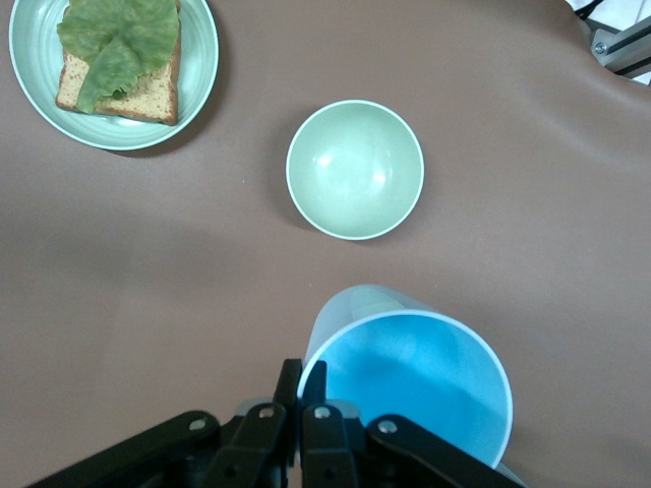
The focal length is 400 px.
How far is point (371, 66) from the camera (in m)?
0.43
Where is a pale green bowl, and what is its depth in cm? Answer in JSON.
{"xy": [356, 167], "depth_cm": 42.9}
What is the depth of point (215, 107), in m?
0.42
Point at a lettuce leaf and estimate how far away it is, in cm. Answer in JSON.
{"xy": [125, 38], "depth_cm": 37.5}
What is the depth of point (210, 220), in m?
0.43
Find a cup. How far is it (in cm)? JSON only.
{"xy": [401, 358], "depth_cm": 20.5}
